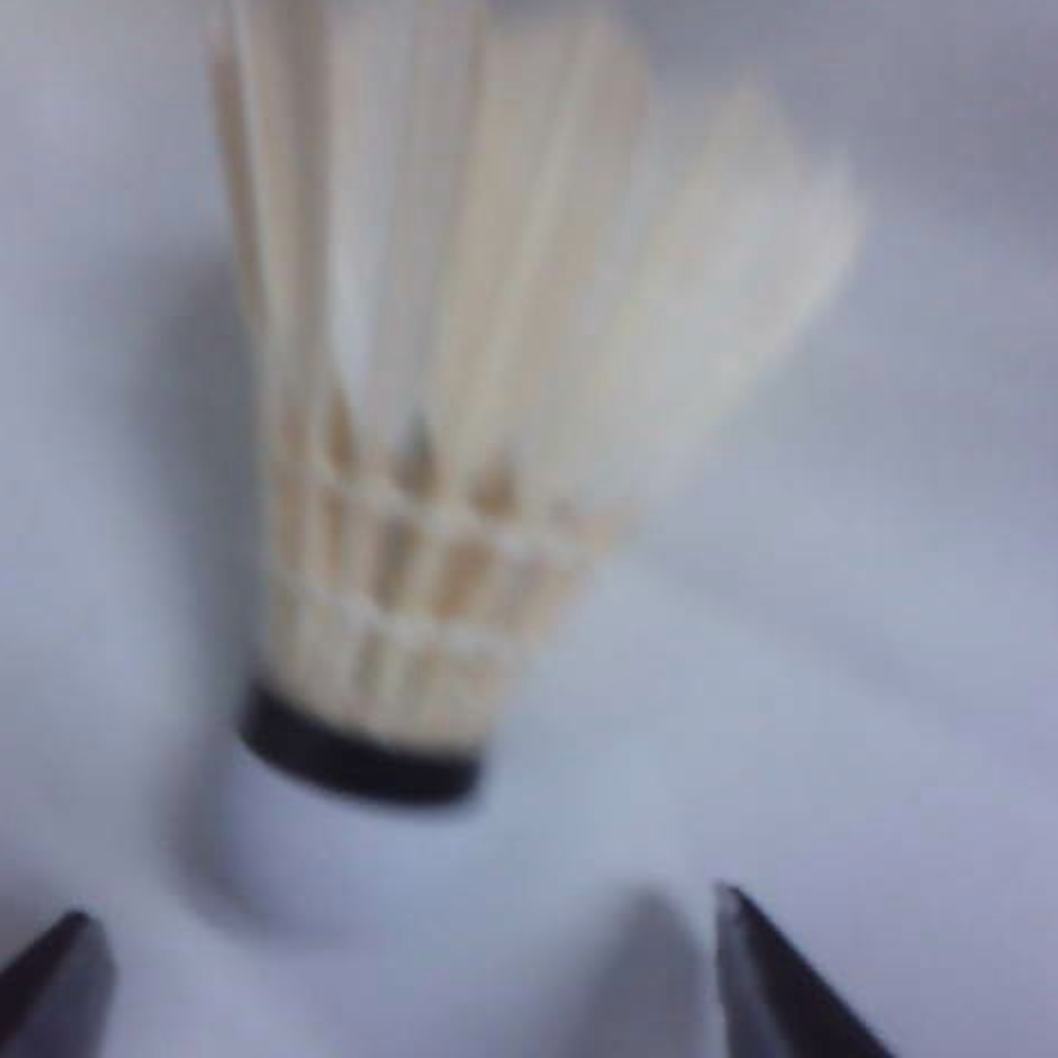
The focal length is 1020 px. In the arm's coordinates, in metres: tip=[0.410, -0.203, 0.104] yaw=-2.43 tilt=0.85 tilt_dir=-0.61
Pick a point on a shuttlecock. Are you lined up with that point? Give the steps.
Shuttlecock: pixel (441, 473)
Spot straight below the gripper: (481, 914)
Error right in the image ~ 0.008 m (measured in the arm's xy plane; from this camera angle, the point appears left of the landing spot)
Error up in the image ~ 0.038 m
Image right, in the arm's axes = (cos(yaw), sin(yaw)) = (cos(-2.43), sin(-2.43)) = (-0.757, -0.653)
Image up, in the arm's axes = (-sin(yaw), cos(yaw)) = (0.653, -0.757)
Move = error right * image right + error up * image up = 0.008 * (-0.757, -0.653) + 0.038 * (0.653, -0.757) = (0.019, -0.034) m
Target = tip + move = (0.410, -0.203) + (0.019, -0.034) = (0.429, -0.237) m
Length of the move = sqrt(0.019**2 + (-0.034)**2) = 0.039 m
Lined up (within 0.02 m)? 0.039 >= 0.02, so no
